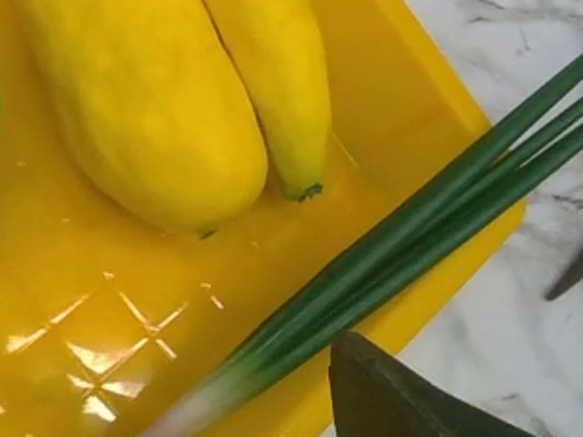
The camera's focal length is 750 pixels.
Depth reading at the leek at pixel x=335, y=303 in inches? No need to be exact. 10
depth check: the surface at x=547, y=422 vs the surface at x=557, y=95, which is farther surface at x=547, y=422
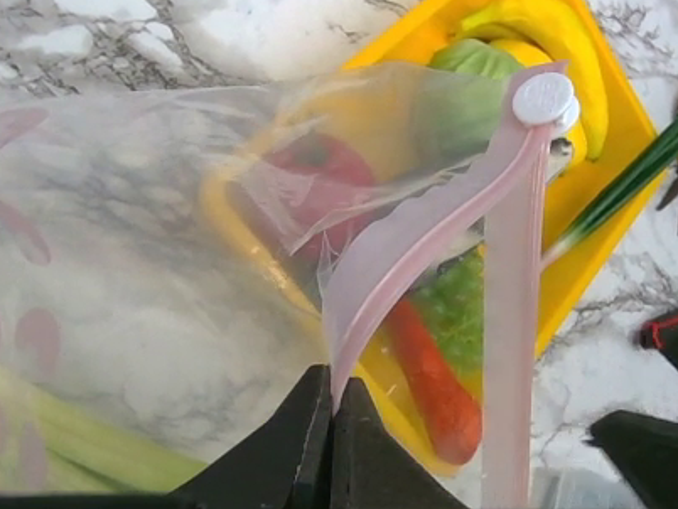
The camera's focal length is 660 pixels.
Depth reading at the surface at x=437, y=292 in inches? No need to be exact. 19
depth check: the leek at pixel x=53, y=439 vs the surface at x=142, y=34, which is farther surface at x=142, y=34
